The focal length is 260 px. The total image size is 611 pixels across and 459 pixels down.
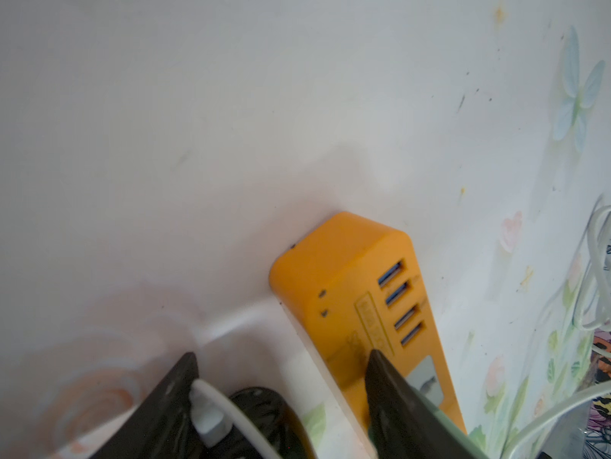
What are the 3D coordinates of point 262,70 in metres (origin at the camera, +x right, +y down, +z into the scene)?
(-0.016, -0.053, 0.090)

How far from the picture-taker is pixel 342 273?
90 mm

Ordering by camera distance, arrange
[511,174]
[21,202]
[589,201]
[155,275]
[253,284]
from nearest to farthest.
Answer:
[21,202], [155,275], [253,284], [511,174], [589,201]

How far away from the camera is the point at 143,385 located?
87 millimetres

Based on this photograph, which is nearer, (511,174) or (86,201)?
(86,201)

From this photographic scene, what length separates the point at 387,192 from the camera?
13.6 centimetres

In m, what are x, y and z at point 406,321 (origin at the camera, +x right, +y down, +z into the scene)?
(0.041, 0.035, 0.109)

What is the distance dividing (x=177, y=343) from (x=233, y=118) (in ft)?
0.257

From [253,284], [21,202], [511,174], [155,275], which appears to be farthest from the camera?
[511,174]

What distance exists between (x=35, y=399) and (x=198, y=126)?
91 mm

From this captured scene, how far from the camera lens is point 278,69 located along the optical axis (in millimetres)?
93

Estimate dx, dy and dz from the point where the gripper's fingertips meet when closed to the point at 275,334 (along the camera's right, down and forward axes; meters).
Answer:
(-0.006, -0.005, 0.017)

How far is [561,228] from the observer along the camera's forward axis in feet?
0.934

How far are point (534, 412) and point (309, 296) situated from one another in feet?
1.365

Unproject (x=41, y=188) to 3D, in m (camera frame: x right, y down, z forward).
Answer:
(-0.071, -0.010, 0.063)

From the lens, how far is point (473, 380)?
23.0 cm

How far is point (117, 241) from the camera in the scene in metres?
0.075

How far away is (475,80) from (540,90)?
0.093 metres

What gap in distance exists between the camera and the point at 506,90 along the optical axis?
183mm

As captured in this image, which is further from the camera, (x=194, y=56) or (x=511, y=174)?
(x=511, y=174)

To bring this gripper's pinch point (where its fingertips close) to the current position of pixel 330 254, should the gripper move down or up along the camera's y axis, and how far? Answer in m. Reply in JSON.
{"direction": "up", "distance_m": 0.039}

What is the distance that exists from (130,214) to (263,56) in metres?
0.068

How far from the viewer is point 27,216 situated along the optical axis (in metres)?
0.063

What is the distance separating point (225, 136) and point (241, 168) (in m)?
0.011

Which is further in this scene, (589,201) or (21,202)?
(589,201)

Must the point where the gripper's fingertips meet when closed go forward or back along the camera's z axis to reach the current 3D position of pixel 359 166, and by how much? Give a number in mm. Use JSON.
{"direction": "forward", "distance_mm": 26}

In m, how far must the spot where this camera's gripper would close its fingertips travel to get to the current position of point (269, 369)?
0.023
